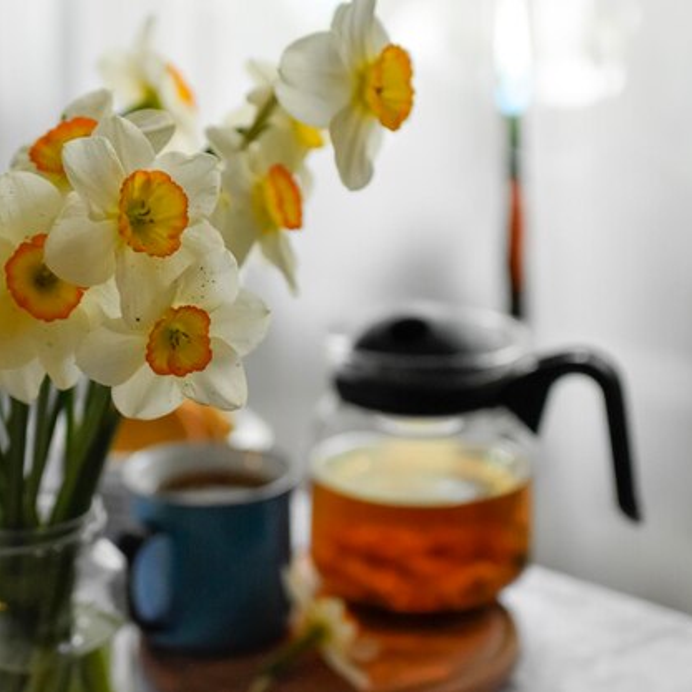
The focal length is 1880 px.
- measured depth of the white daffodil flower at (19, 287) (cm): 70.4
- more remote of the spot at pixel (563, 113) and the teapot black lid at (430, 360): spot at pixel (563, 113)
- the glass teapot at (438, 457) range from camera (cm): 101.4
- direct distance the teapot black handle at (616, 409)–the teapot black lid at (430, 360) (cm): 9.7
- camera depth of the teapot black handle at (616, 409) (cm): 95.2
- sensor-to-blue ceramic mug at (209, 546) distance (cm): 93.4
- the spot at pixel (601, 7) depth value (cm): 113.9
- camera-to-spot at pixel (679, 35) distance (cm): 110.4
